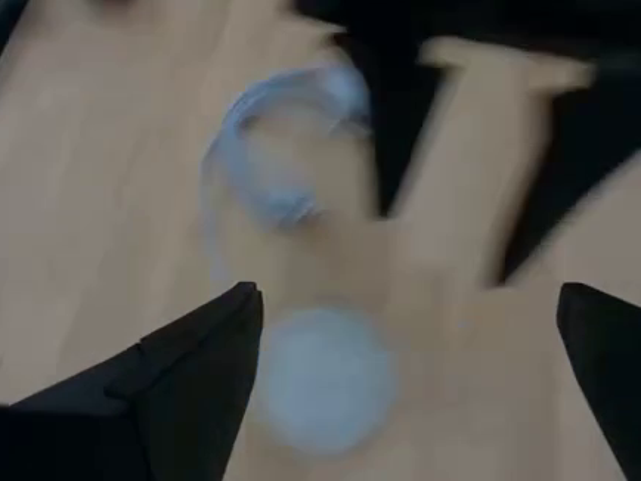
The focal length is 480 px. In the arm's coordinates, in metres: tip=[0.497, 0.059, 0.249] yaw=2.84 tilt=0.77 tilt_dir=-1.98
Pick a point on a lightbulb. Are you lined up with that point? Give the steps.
Lightbulb: pixel (324, 378)
Spot straight below the gripper: (346, 389)
Gap right in the picture ≈ -0.016 m
Gap up in the picture ≈ 0.008 m
Picture right, in the arm's axes = (cos(yaw), sin(yaw)) = (cos(2.84), sin(2.84)) = (-0.955, 0.297)
Picture up, in the arm's axes = (-sin(yaw), cos(yaw)) = (-0.297, -0.955)
Move = gap right × picture right + gap up × picture up = -0.016 × (-0.955, 0.297) + 0.008 × (-0.297, -0.955) = (0.013, -0.012) m
Goal = tip + move = (0.497, 0.059) + (0.013, -0.012) = (0.510, 0.047) m
Distance to move = √(0.013² + (-0.012)²) = 0.018 m
Lined up (within 0.02 m)? 0.018 < 0.02, so yes
